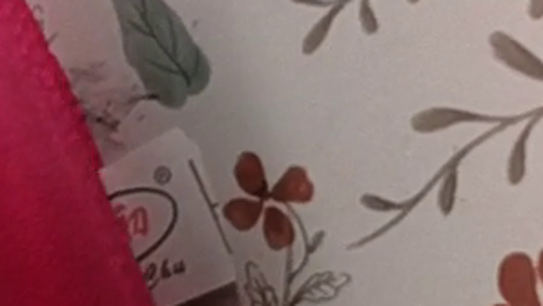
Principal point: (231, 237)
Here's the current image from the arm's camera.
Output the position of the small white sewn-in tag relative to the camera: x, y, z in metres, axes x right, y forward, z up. (-0.011, 0.094, 0.007)
